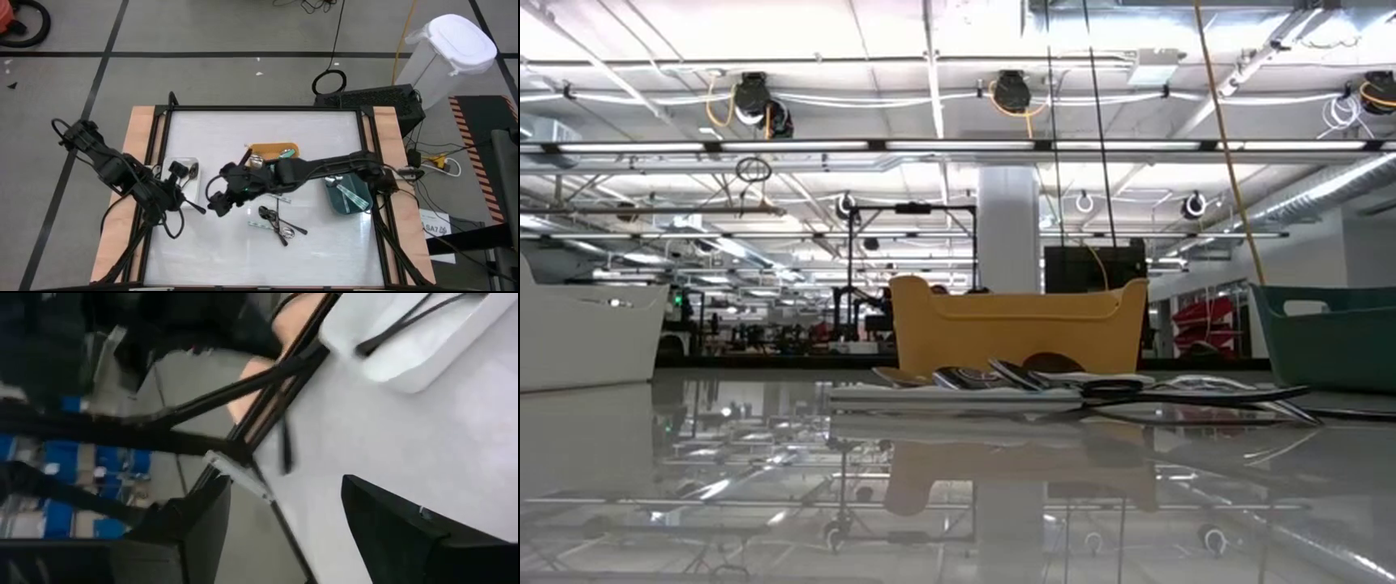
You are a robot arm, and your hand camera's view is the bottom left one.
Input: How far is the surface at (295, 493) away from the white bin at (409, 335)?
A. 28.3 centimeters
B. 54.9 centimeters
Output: A. 28.3 centimeters
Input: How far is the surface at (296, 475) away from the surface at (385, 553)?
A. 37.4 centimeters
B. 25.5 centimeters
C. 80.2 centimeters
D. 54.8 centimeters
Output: A. 37.4 centimeters
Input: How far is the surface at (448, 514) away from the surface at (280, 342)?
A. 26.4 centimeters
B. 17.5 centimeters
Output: A. 26.4 centimeters
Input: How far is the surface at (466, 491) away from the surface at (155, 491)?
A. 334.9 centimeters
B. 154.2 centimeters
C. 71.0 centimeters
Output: A. 334.9 centimeters
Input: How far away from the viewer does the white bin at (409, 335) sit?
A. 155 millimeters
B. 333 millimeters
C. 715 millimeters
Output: B. 333 millimeters
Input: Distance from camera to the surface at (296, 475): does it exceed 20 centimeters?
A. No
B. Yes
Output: B. Yes
